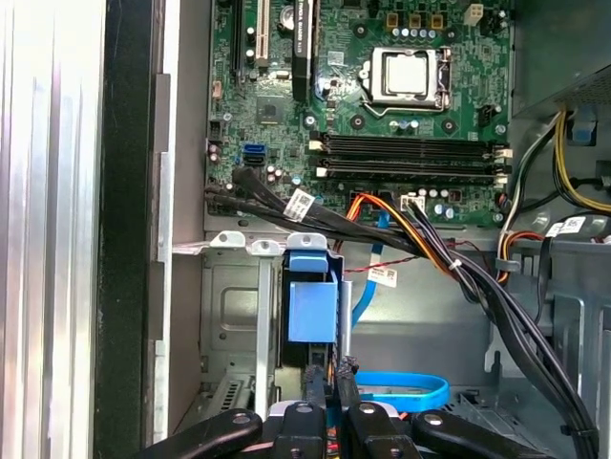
**Which of the drive cage at x=240, y=316 or the disk at x=313, y=310 is the shorter distance from the camera? Tell me briefly.**
The disk is closer.

**Give me the range from the camera to pixel x=17, y=85. I need it in millimeters. A rough figure will do. Tell me briefly.**
About 316 mm from the camera.

**So how far away from us is pixel x=410, y=426 in this picture? I need it in millimeters. A rough figure will do. Tell me briefly.**
It's about 107 mm away.

**In this picture, how far from the camera is pixel x=52, y=222? I need it in millimeters. A rough figure will do. Tell me briefly.**
It's roughly 318 mm from the lens.

